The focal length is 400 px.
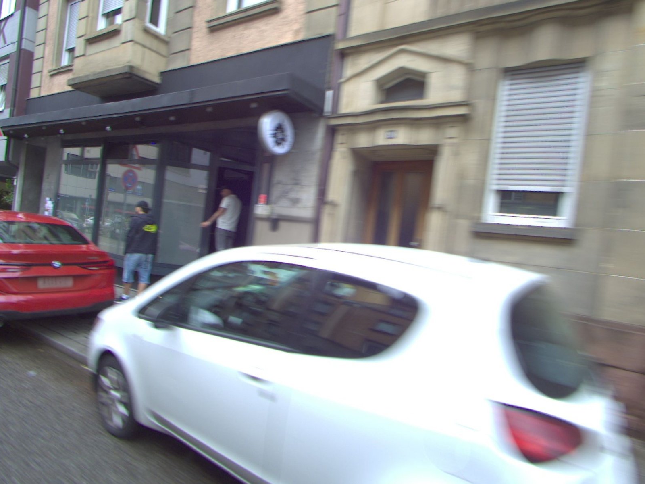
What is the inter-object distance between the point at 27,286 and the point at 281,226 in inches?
119

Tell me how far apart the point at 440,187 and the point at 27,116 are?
977 cm

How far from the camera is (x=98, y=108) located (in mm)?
7776

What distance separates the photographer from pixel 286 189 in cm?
606

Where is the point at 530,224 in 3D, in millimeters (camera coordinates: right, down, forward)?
(2376, -190, 4436)

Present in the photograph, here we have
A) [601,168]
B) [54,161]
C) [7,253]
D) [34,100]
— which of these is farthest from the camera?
[34,100]

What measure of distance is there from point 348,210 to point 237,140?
3.24 metres

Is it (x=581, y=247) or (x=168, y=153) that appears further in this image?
(x=168, y=153)

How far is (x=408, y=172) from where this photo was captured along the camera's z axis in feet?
19.4

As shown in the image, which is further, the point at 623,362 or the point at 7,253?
the point at 7,253

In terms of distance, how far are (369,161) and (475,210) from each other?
6.63ft

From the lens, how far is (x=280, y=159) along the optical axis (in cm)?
619

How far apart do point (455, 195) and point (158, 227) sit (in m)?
5.29

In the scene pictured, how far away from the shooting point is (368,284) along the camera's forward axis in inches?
70.0

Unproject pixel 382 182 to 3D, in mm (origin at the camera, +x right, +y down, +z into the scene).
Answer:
(974, -916, 6413)

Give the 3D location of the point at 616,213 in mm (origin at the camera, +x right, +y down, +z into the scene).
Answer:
(2858, -265, 3747)

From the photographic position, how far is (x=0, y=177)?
14024 millimetres

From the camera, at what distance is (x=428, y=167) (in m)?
5.70

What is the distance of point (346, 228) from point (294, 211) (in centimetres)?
79

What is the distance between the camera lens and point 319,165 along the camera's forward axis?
229 inches

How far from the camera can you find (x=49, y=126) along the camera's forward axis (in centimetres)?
937

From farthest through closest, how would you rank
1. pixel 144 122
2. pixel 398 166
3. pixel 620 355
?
pixel 144 122
pixel 398 166
pixel 620 355

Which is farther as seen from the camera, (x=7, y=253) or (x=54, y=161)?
(x=54, y=161)
